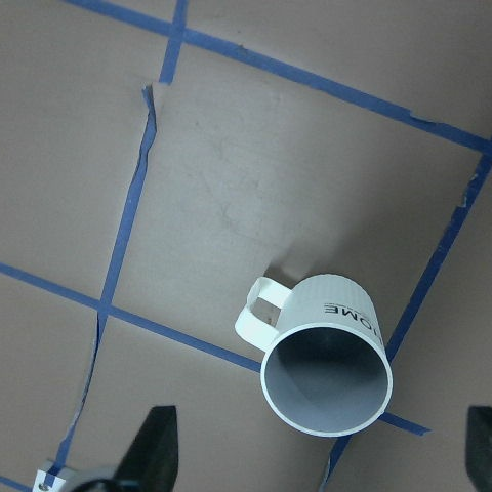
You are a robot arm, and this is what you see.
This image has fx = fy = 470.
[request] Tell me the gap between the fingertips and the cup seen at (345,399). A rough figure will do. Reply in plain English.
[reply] Distance from the claw tips to the cup seen at (345,399) is estimated at 17cm.
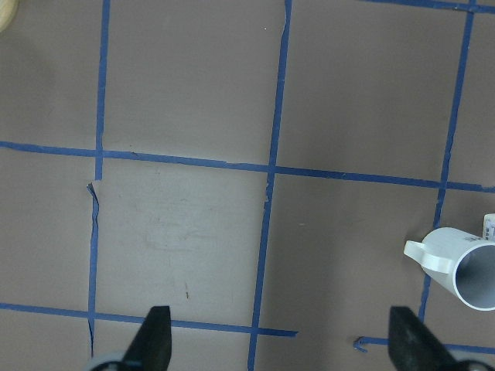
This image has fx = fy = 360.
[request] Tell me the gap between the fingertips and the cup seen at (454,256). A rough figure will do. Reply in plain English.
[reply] Distance from the claw tips to the cup seen at (454,256) is estimated at 35cm.
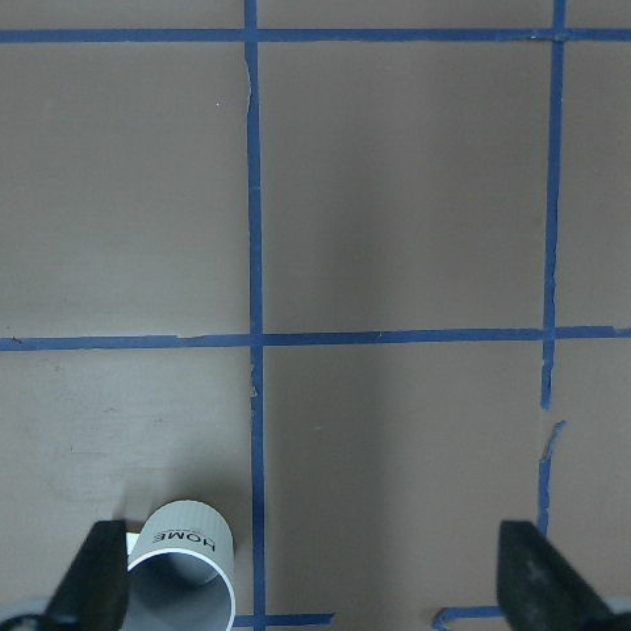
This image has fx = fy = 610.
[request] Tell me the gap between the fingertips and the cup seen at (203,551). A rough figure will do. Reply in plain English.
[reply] Distance from the claw tips to the cup seen at (203,551) is estimated at 29cm.
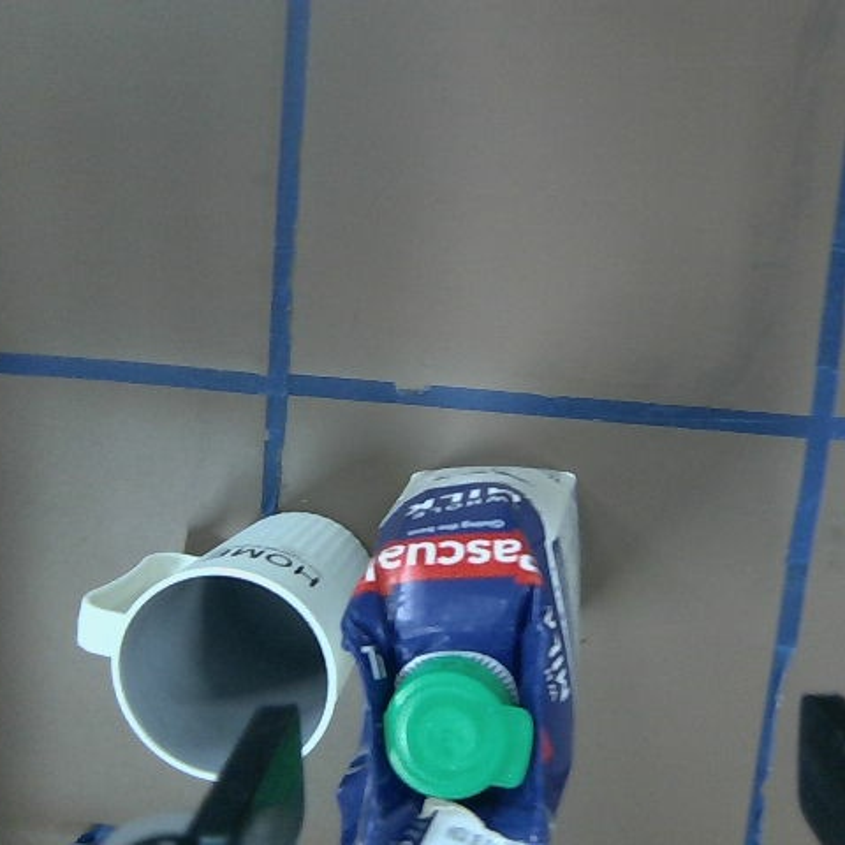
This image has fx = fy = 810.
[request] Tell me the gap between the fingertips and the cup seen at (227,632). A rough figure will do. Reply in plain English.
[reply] Distance from the claw tips to the cup seen at (227,632) is estimated at 26cm.
